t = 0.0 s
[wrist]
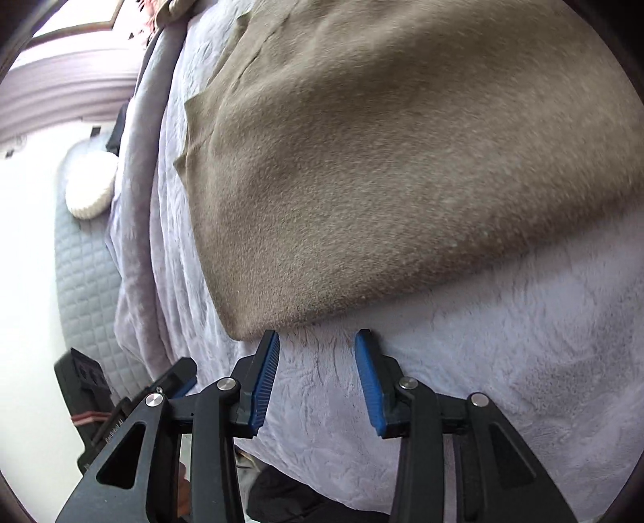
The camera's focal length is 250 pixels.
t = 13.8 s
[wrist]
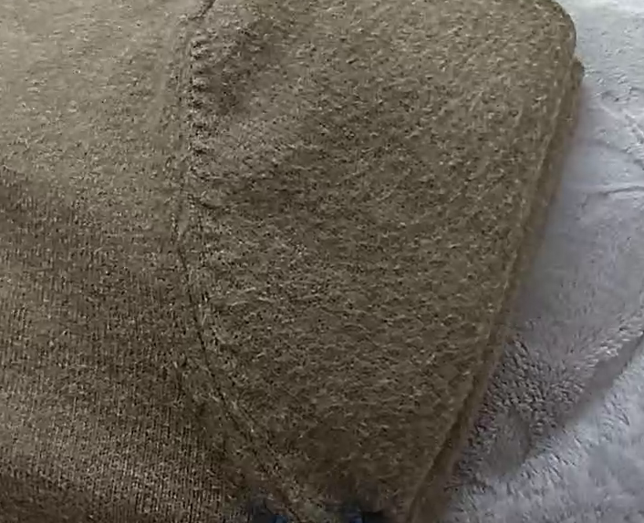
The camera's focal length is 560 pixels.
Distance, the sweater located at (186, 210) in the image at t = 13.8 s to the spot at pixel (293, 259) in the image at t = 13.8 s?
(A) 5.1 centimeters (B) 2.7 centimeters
B
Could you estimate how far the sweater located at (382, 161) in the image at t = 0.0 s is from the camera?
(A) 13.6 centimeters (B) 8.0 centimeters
B
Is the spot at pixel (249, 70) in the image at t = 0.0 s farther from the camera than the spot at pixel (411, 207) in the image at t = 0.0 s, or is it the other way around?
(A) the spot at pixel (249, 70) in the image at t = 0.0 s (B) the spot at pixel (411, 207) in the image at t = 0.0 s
A
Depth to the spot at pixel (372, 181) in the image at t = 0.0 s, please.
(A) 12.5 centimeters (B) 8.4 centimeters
B
